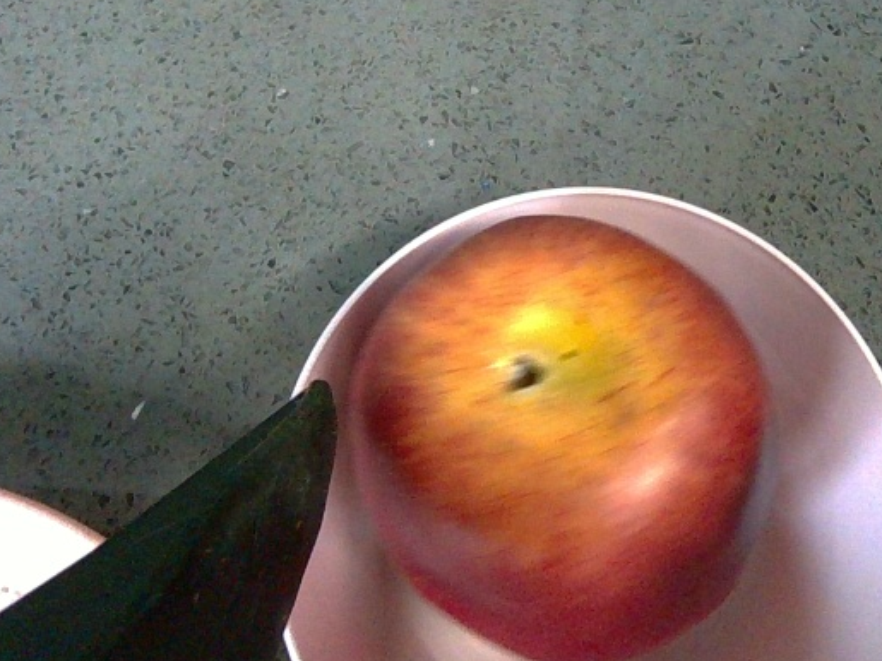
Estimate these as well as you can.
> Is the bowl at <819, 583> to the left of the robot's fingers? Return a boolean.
False
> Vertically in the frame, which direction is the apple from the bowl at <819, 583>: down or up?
Up.
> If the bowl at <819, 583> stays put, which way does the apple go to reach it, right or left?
Right.
